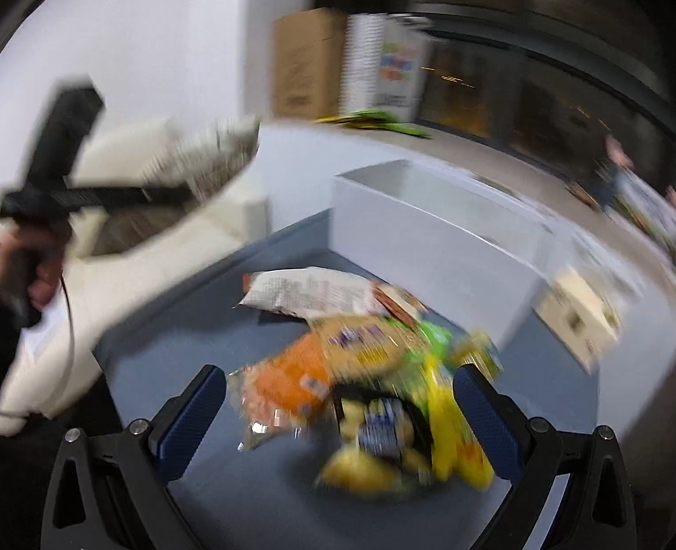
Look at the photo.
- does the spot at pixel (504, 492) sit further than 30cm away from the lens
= No
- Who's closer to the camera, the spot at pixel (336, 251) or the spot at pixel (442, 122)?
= spot at pixel (336, 251)
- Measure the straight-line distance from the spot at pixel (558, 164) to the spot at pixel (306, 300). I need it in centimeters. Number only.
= 96.1
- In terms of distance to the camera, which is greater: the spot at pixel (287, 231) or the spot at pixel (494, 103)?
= spot at pixel (494, 103)
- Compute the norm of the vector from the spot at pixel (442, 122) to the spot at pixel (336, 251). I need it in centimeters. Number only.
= 84.2
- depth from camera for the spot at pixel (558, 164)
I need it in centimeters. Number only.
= 65.5
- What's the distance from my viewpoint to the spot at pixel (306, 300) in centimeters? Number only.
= 27.5
